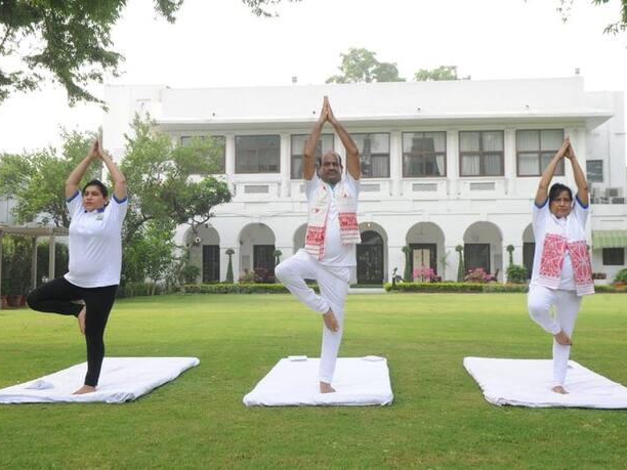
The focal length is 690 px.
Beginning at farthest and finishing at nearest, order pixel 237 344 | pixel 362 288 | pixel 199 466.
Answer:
pixel 362 288
pixel 237 344
pixel 199 466

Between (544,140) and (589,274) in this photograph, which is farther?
(544,140)

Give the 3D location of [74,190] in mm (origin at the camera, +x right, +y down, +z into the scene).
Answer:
(-2023, -373, 5850)

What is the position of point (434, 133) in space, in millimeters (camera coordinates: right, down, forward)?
(5845, -4882, 33002)

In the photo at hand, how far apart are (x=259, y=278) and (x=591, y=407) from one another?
26.3 m

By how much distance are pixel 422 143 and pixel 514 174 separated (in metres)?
4.56

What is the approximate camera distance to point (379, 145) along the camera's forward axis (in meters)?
33.1

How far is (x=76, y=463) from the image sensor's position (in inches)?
146

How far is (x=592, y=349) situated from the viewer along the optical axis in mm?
8600

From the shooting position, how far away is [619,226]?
1279 inches

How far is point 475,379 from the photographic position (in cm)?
607

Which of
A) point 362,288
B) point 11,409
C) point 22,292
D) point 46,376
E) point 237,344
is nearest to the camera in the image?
point 11,409

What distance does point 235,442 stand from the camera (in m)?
4.08

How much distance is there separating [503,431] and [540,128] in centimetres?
3014

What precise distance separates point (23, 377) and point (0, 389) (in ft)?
2.59

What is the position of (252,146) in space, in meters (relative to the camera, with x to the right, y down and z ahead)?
(-2.98, -4.31, 33.65)

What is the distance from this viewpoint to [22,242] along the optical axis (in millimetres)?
20331

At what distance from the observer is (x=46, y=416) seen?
480 centimetres

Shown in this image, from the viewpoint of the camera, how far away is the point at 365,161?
3312cm

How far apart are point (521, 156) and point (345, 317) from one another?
69.5 ft

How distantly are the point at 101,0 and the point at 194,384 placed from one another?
5480 mm

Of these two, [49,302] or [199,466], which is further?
[49,302]

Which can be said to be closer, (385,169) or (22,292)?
(22,292)
